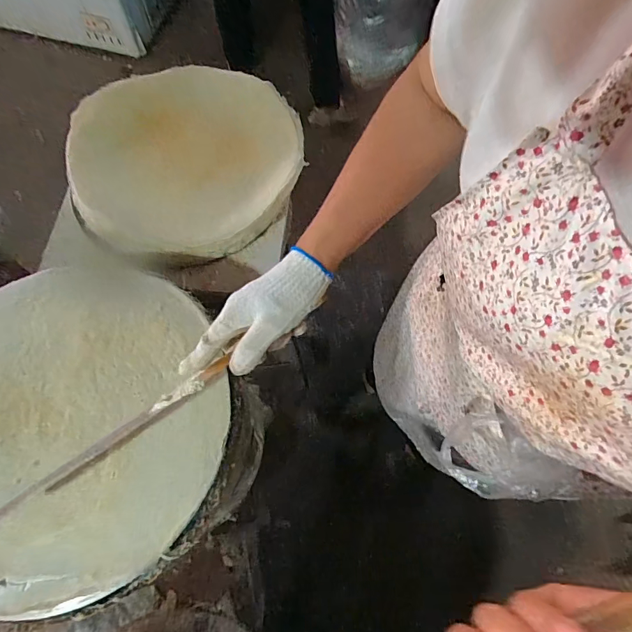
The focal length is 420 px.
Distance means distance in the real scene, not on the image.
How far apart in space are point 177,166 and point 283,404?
2.639 feet

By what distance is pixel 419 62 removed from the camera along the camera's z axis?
0.379m

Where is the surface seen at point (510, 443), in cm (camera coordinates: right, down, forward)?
(16.9, 11.1, 36.1)

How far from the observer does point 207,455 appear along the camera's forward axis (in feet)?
1.508

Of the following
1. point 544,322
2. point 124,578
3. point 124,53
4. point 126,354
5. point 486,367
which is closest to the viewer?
point 544,322

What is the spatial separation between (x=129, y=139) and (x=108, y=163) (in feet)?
0.195

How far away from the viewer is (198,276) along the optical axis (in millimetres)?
687

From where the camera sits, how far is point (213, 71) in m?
0.781

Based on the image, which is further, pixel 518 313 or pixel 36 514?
pixel 36 514

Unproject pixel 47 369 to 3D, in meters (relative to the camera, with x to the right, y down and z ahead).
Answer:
(-0.311, 0.062, 0.480)

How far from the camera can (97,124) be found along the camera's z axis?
69.3 centimetres

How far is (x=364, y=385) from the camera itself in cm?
131.6

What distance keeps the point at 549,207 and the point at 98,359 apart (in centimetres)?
47.7

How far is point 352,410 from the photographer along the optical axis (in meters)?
1.311

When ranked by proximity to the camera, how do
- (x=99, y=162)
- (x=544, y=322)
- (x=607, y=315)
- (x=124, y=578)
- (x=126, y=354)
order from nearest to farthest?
(x=607, y=315) → (x=544, y=322) → (x=124, y=578) → (x=126, y=354) → (x=99, y=162)

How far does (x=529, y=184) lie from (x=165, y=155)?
0.682 metres

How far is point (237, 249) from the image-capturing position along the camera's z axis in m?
0.699

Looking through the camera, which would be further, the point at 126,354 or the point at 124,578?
the point at 126,354

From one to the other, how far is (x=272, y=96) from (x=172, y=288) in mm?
467

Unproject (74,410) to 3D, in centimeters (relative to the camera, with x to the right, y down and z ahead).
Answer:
(-26.9, 10.6, 46.3)

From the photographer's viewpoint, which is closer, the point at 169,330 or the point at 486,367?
the point at 486,367

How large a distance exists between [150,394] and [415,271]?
443 mm

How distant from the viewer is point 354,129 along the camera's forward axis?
1.783 metres
